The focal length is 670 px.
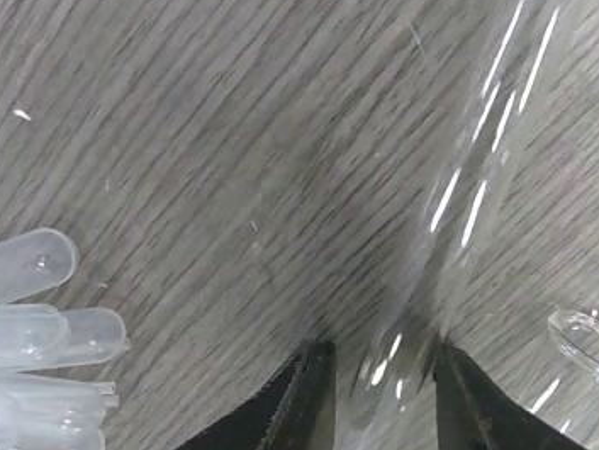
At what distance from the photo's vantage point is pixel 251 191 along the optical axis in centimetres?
14.0

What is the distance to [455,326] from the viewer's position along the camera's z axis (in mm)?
143

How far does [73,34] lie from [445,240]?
0.081 meters

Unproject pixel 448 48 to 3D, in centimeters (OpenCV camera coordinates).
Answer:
(2.8, -3.3, 12.3)

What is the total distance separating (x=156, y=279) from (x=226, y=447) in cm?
6.7

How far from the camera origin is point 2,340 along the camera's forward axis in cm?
13.2

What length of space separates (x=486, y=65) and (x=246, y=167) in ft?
0.167

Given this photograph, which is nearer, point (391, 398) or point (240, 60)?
point (240, 60)

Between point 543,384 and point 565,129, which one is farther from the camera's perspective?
point 543,384

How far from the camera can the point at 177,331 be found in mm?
155

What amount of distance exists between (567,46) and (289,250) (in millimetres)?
68

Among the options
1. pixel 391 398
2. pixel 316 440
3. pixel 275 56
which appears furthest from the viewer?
pixel 391 398

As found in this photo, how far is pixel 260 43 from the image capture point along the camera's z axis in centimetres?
12.9

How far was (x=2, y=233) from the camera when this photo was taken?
0.153 meters

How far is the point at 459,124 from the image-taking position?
0.128m

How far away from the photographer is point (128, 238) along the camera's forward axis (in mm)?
148

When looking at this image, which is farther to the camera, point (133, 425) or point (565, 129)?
point (133, 425)

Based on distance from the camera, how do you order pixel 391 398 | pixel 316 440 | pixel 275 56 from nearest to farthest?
pixel 316 440 < pixel 275 56 < pixel 391 398

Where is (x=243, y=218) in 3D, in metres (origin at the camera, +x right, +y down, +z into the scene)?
(-0.011, -0.001, 0.142)

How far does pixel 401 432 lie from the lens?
6.11 inches

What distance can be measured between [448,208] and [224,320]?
56 mm

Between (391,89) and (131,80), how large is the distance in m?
0.050

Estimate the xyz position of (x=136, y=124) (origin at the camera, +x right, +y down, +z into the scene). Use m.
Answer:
(-0.031, -0.019, 0.139)
